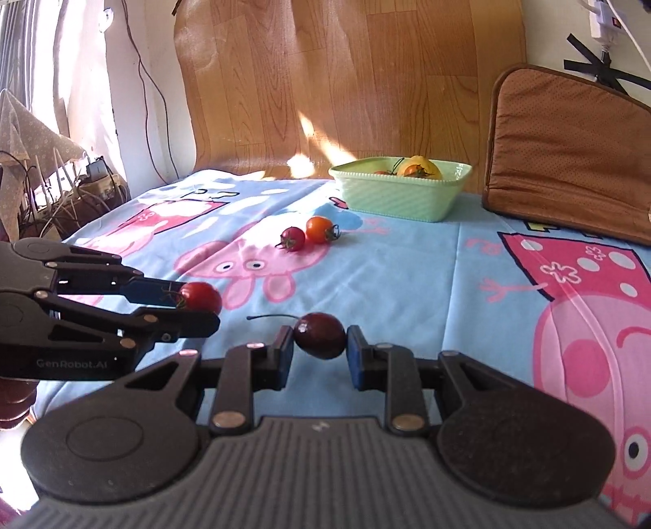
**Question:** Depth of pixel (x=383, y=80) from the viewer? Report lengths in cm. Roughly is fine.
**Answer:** 44 cm

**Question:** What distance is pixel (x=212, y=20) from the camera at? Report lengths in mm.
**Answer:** 493 mm

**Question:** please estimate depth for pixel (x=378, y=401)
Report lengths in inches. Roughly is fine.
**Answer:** 6 in

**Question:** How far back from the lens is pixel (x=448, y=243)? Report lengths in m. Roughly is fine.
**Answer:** 0.28 m

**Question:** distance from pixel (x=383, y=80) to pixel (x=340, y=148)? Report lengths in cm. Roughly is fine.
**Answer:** 16 cm

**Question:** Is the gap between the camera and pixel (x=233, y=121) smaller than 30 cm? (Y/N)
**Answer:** N

